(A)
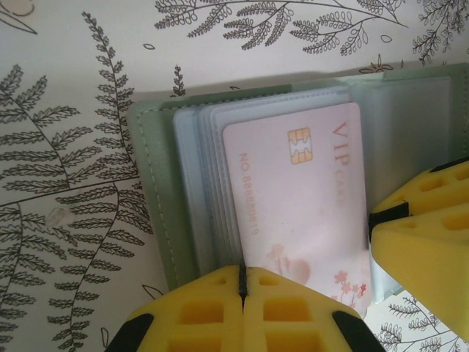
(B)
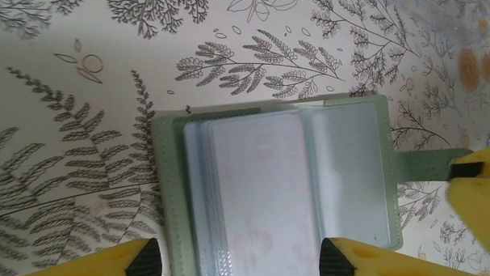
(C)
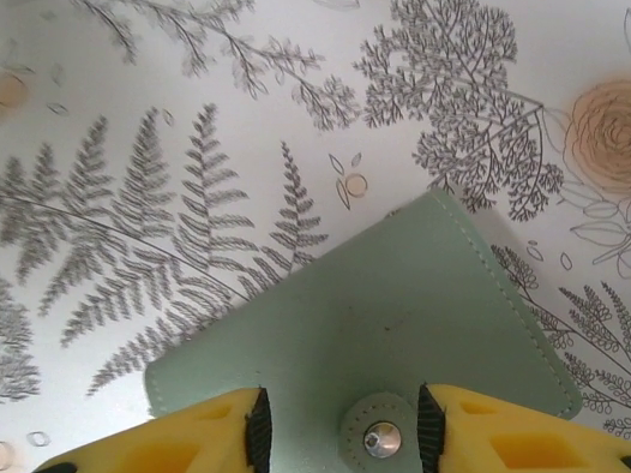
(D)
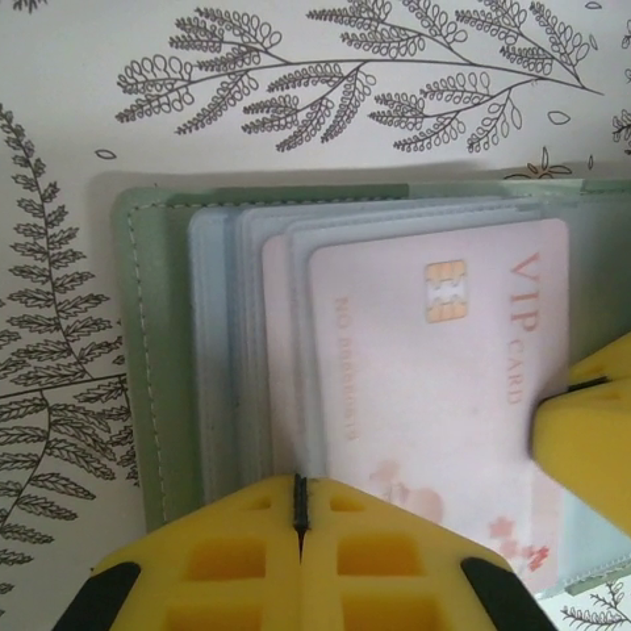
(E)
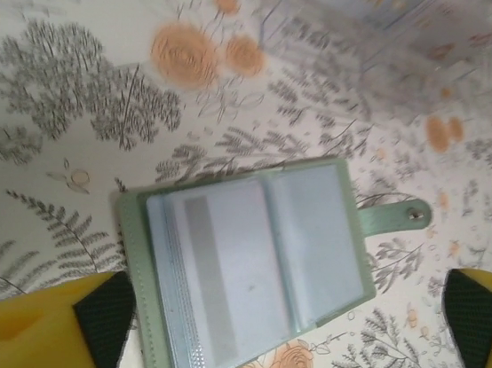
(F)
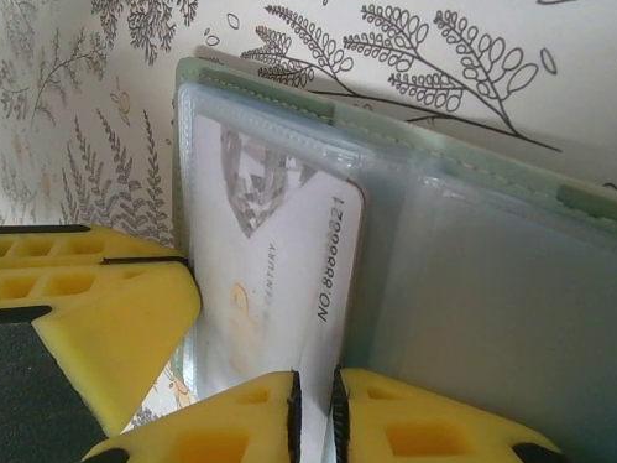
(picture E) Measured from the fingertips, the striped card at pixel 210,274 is 0.097 m away.
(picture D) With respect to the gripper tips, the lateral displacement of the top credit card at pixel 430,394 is 0.025 m to the right.
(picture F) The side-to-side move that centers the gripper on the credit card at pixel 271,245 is 0.010 m to the left.
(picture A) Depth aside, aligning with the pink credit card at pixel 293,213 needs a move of 0.018 m to the right and 0.017 m up.
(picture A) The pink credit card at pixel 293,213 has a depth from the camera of 0.099 m.
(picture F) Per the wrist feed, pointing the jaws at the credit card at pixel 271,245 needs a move up.
